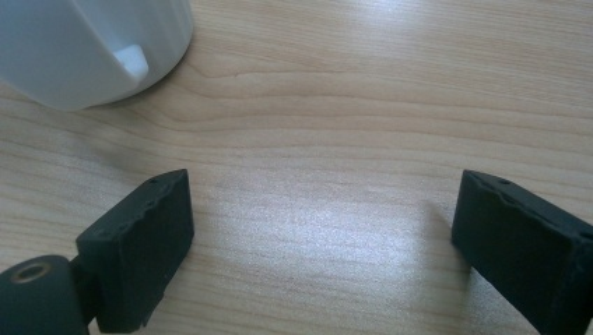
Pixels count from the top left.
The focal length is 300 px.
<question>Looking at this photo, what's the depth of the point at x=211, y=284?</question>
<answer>95 mm</answer>
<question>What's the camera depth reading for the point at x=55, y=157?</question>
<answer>115 mm</answer>
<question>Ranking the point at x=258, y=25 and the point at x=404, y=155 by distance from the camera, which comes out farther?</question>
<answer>the point at x=258, y=25</answer>
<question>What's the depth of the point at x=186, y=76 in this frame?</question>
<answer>134 mm</answer>
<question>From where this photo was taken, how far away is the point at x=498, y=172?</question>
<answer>113 mm</answer>
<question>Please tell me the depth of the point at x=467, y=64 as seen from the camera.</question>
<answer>137 mm</answer>
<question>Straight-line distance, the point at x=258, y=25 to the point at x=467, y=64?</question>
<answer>100 mm</answer>
